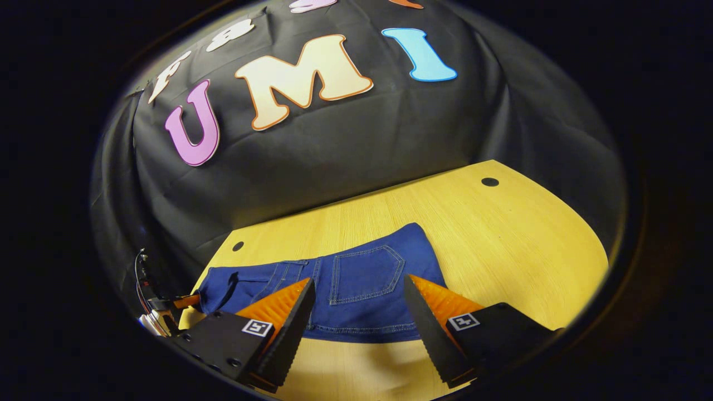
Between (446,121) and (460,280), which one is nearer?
(460,280)

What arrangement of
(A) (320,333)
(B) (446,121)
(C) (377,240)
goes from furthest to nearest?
1. (B) (446,121)
2. (C) (377,240)
3. (A) (320,333)

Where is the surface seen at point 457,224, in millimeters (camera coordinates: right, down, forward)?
(218, 49, 347)

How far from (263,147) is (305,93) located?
0.217 meters

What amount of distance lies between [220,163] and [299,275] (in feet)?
1.573

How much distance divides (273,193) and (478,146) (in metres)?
0.748

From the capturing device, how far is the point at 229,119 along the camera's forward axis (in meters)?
0.382

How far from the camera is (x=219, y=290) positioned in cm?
30.2

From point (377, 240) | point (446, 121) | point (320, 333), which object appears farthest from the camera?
point (446, 121)

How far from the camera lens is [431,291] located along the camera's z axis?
0.370 feet

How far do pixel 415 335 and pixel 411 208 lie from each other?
34.4cm

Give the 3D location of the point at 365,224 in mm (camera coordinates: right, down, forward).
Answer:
(19, 55, 439)

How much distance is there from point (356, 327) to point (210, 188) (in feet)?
2.139

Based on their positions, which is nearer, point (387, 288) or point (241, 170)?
point (387, 288)

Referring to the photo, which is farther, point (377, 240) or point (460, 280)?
point (377, 240)

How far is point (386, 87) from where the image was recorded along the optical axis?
0.390 metres

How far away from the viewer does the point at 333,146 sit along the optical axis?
482 millimetres

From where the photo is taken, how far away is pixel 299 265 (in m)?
0.341

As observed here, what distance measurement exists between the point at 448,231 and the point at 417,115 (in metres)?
0.378

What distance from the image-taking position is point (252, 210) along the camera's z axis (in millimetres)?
560

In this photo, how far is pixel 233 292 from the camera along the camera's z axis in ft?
0.969

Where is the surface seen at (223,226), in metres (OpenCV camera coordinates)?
(-0.544, 0.100, 0.575)

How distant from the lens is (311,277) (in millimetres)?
304
